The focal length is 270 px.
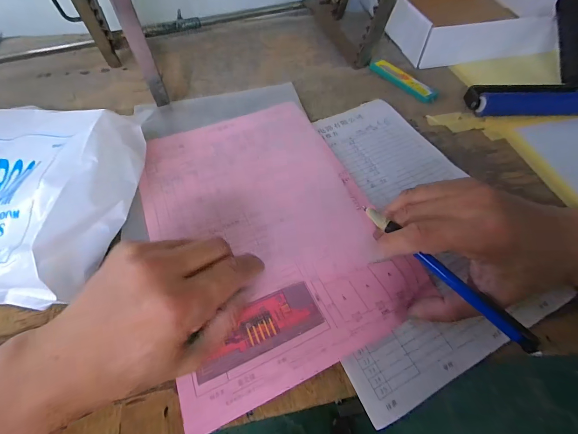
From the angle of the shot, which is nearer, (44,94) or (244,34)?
(44,94)

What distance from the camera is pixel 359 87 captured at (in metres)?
0.40

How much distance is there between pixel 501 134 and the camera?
34.3 centimetres

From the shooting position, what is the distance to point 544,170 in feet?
0.98

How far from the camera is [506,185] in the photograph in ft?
0.97

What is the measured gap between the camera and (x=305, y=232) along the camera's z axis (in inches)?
9.85

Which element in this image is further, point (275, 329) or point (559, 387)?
point (559, 387)

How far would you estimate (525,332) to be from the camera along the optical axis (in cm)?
17.5

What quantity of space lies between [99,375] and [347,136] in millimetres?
317

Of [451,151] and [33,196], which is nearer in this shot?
[33,196]

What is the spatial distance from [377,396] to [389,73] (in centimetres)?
41.0

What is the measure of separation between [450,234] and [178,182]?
0.846ft

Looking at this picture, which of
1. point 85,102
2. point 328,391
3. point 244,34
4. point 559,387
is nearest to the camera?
point 328,391

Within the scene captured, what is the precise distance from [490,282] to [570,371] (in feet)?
0.70

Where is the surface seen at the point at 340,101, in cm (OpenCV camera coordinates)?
(7.1, -16.0, 37.8)

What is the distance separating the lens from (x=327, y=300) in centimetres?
21.9

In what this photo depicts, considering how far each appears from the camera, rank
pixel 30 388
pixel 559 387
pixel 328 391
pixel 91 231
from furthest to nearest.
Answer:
pixel 559 387
pixel 91 231
pixel 328 391
pixel 30 388

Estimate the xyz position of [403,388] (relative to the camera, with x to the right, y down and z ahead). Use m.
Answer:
(0.079, 0.117, 0.188)

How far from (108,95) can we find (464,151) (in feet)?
1.55

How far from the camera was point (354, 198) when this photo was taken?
0.921ft

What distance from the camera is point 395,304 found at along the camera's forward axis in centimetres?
21.4

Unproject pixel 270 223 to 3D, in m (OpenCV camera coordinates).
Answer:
(-0.018, 0.006, 0.262)

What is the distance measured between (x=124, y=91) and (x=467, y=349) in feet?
1.61
